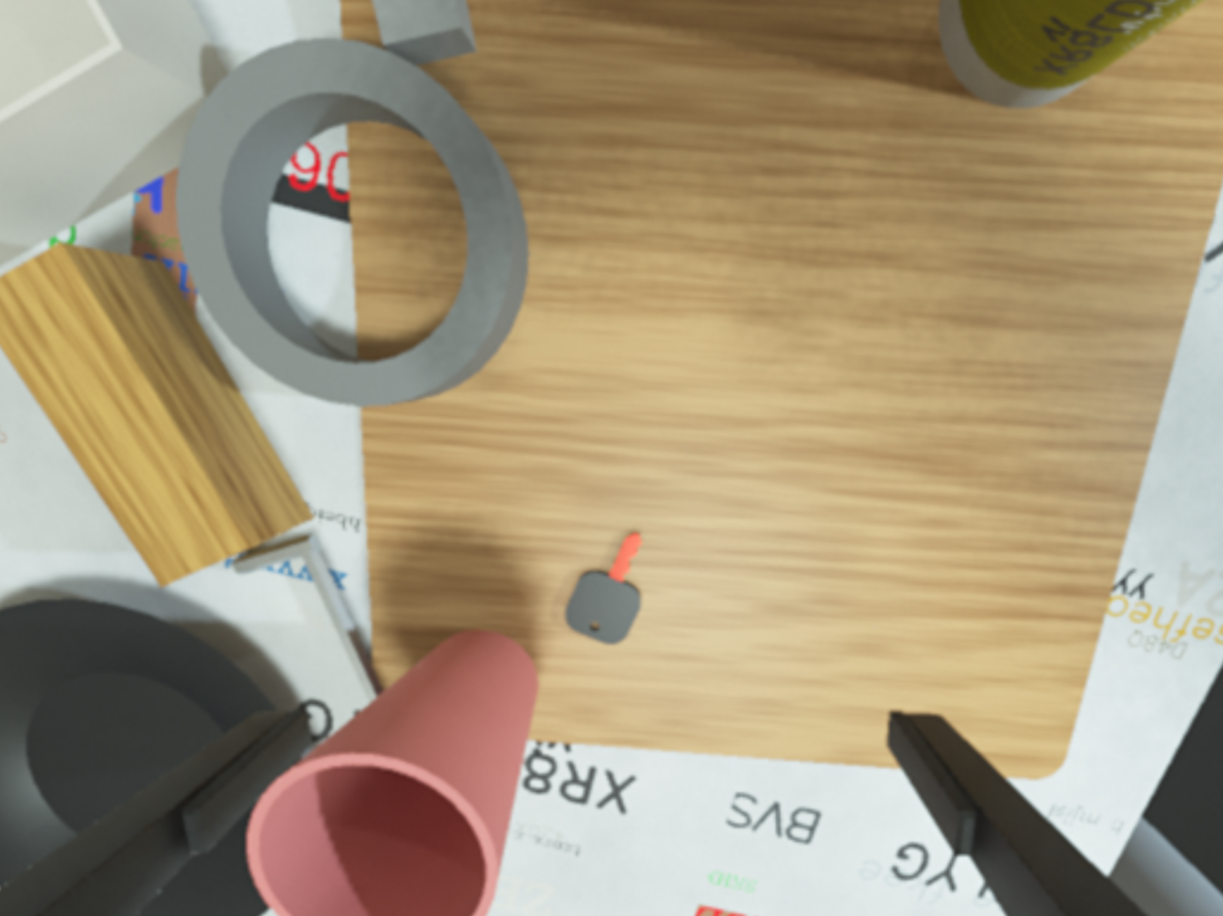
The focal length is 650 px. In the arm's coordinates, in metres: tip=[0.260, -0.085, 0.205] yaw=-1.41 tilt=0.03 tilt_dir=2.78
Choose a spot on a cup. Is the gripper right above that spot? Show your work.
Cup: at (389, 829)
Spot straight below the gripper: (643, 510)
Offset right in the picture ≈ -0.081 m
Offset up in the picture ≈ -0.092 m
Picture right, in the arm's axes = (cos(yaw), sin(yaw)) = (cos(-1.41), sin(-1.41)) = (0.160, -0.987)
Picture up, in the arm's axes = (-sin(yaw), cos(yaw)) = (0.987, 0.160)
Move = offset right × picture right + offset up × picture up = -0.081 × (0.160, -0.987) + (-0.092) × (0.987, 0.160) = (-0.104, 0.065) m
Target = tip + move = (0.260, -0.085) + (-0.104, 0.065) = (0.156, -0.020) m
Distance to move = √((-0.104)² + 0.065²) = 0.123 m
Lined up (within 0.02 m)? 0.123 ≥ 0.02, so no
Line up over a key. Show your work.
Key: at (605, 600)
Spot straight below the gripper: (643, 510)
Offset right in the picture ≈ -0.015 m
Offset up in the picture ≈ -0.034 m
Picture right, in the arm's axes = (cos(yaw), sin(yaw)) = (cos(-1.41), sin(-1.41)) = (0.160, -0.987)
Picture up, in the arm's axes = (-sin(yaw), cos(yaw)) = (0.987, 0.160)
Move = offset right × picture right + offset up × picture up = -0.015 × (0.160, -0.987) + (-0.034) × (0.987, 0.160) = (-0.036, 0.009) m
Target = tip + move = (0.260, -0.085) + (-0.036, 0.009) = (0.224, -0.076) m
Distance to move = √((-0.036)² + 0.009²) = 0.037 m
Lined up before moving (within 0.02 m)? 0.037 ≥ 0.02, so no
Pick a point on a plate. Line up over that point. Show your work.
Plate: at (108, 738)
Spot straight below the gripper: (643, 510)
Offset right in the picture ≈ -0.226 m
Offset up in the picture ≈ -0.098 m
Picture right, in the arm's axes = (cos(yaw), sin(yaw)) = (cos(-1.41), sin(-1.41)) = (0.160, -0.987)
Picture up, in the arm's axes = (-sin(yaw), cos(yaw)) = (0.987, 0.160)
Move = offset right × picture right + offset up × picture up = -0.226 × (0.160, -0.987) + (-0.098) × (0.987, 0.160) = (-0.133, 0.207) m
Target = tip + move = (0.260, -0.085) + (-0.133, 0.207) = (0.127, 0.122) m
Distance to move = √((-0.133)² + 0.207²) = 0.246 m
Lined up before moving (within 0.02 m)? 0.246 ≥ 0.02, so no
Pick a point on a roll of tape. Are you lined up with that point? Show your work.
Roll of tape: at (248, 174)
Spot straight below the gripper: (643, 510)
Offset right in the picture ≈ -0.122 m
Offset up in the picture ≈ 0.111 m
Picture right, in the arm's axes = (cos(yaw), sin(yaw)) = (cos(-1.41), sin(-1.41)) = (0.160, -0.987)
Picture up, in the arm's axes = (-sin(yaw), cos(yaw)) = (0.987, 0.160)
Move = offset right × picture right + offset up × picture up = -0.122 × (0.160, -0.987) + 0.111 × (0.987, 0.160) = (0.090, 0.138) m
Target = tip + move = (0.260, -0.085) + (0.090, 0.138) = (0.350, 0.053) m
Distance to move = √(0.090² + 0.138²) = 0.165 m
Lined up (within 0.02 m)? 0.165 ≥ 0.02, so no
